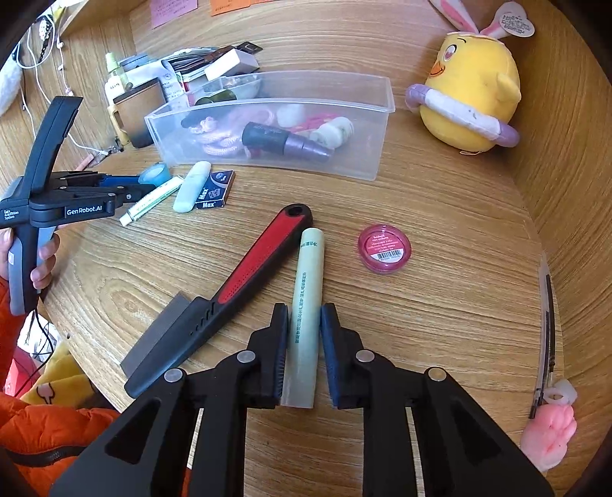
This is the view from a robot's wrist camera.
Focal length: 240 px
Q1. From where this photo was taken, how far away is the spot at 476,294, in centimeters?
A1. 13 centimeters

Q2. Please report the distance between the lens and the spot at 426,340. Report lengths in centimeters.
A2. 12 centimeters

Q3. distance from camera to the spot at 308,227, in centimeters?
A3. 16 centimeters

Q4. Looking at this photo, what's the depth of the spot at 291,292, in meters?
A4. 0.14 meters

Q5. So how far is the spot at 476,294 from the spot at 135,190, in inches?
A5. 12 inches

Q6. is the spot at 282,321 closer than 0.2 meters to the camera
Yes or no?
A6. yes

